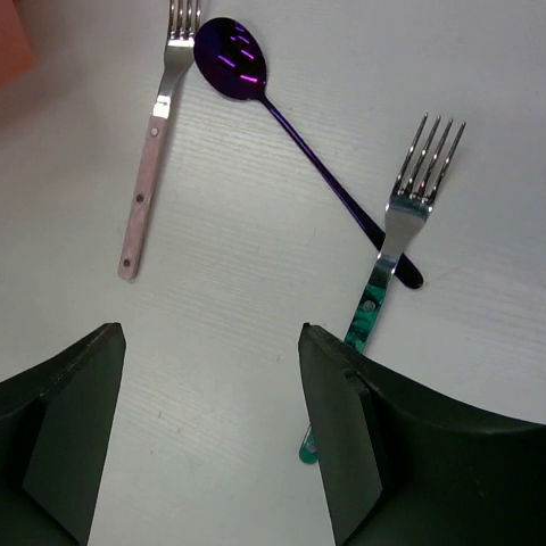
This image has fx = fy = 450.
After going 0.2 m forward, am I still short of the teal-handled fork?
No
In which lateral direction, left or right, does the purple spoon sit relative to the gripper?
right
to reach the teal-handled fork do the jaws go right?
Yes
In the direction the gripper is pointing, how far off is the purple spoon, in m? Digits only.
0.201
